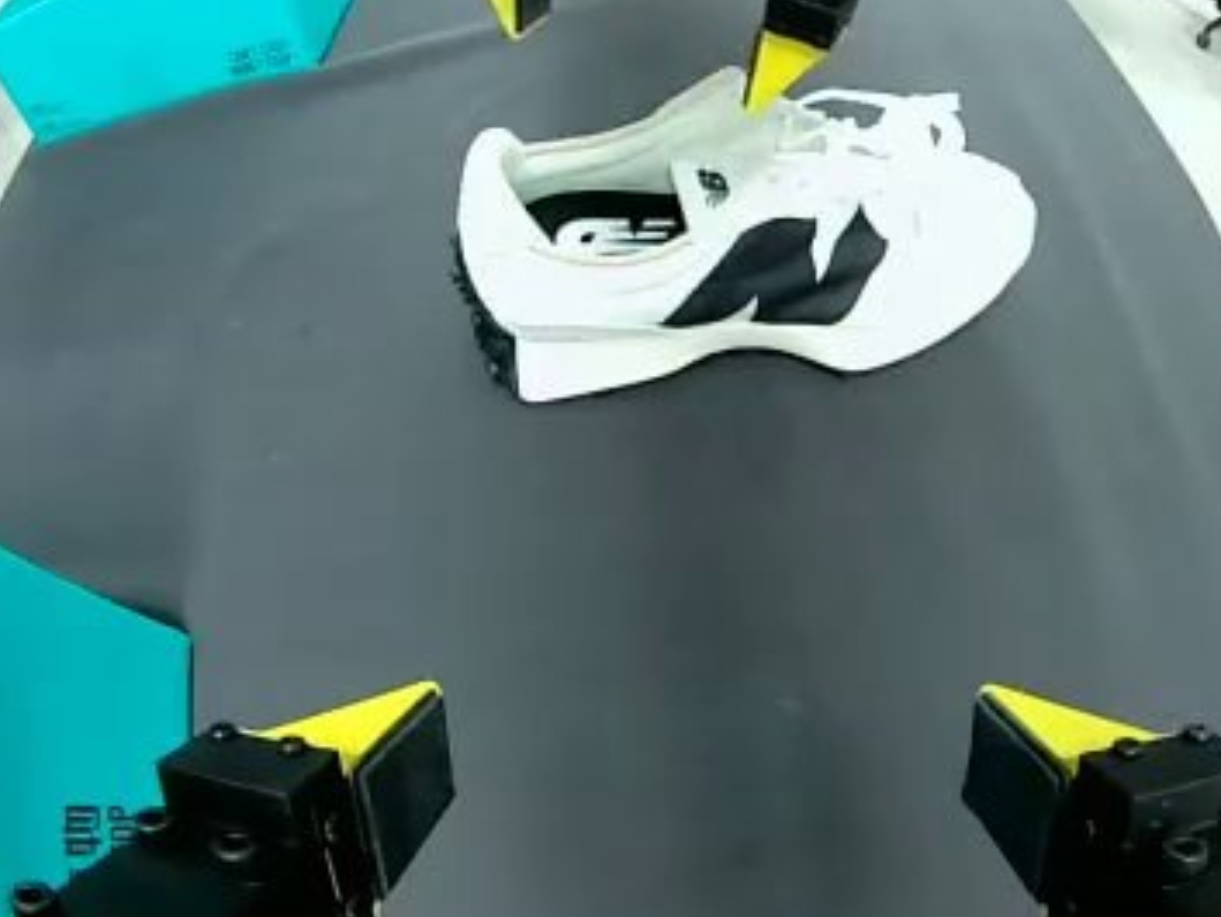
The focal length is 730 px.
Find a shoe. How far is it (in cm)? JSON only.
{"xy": [686, 240], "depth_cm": 28.0}
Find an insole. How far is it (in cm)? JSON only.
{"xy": [593, 223], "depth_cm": 32.1}
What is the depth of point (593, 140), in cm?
29.9
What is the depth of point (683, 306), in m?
0.30
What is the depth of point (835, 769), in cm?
27.2
